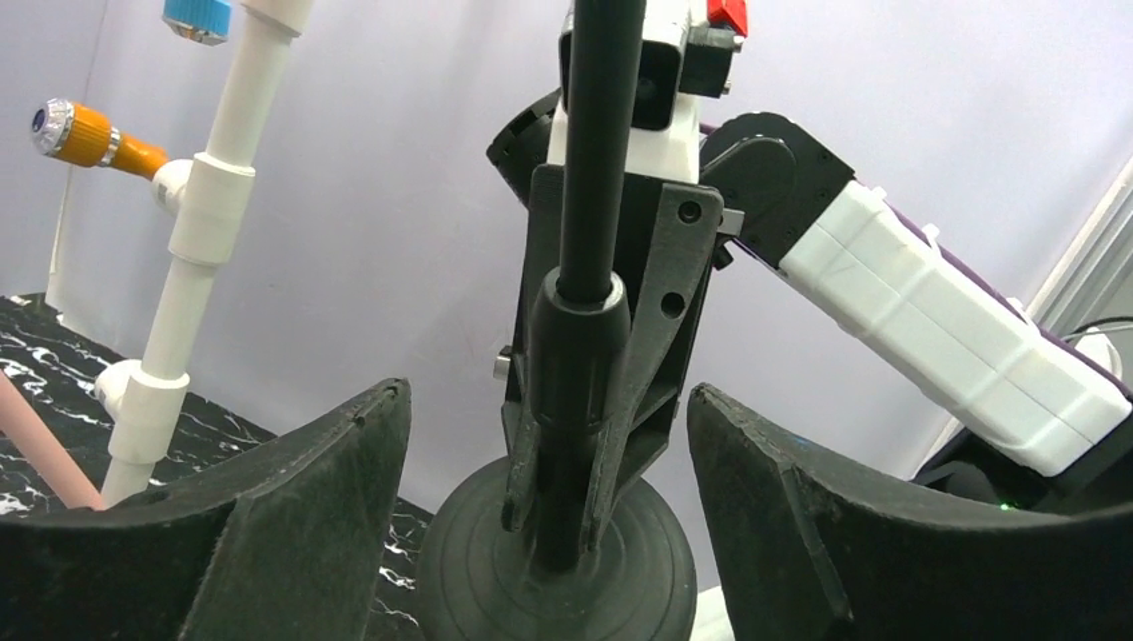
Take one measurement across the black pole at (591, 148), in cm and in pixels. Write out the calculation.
Physical size ≈ 1.1 cm
Edges: (566, 146), (626, 153)
Size in the image = sqrt((626 - 566)^2 + (153 - 146)^2) = 60 px
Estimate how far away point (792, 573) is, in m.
0.08
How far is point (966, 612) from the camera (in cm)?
5.3
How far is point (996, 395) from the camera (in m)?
0.29
